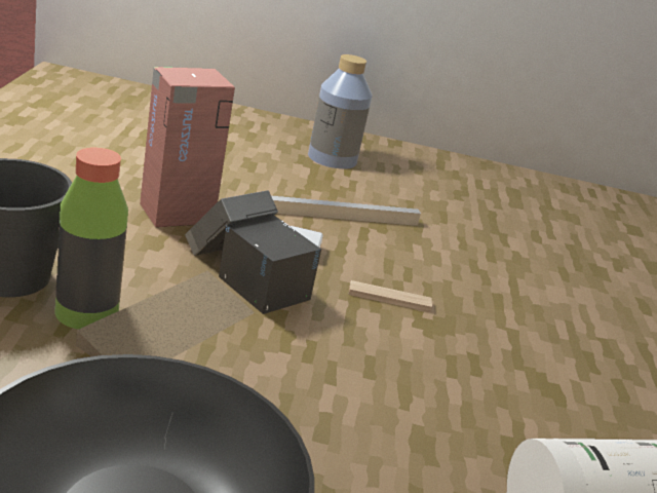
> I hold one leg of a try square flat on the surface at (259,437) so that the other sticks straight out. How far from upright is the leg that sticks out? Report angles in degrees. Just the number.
51
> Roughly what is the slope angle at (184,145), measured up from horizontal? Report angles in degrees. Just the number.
90
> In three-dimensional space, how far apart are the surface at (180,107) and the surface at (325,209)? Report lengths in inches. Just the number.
7.9
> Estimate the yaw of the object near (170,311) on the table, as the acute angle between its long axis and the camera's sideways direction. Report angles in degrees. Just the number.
55
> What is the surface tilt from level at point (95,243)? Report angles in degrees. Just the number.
90
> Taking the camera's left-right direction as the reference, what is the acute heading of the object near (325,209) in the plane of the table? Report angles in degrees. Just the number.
11
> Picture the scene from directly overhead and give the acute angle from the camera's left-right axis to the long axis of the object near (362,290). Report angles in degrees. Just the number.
5
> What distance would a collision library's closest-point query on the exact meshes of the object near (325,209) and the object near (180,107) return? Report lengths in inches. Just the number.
2.4
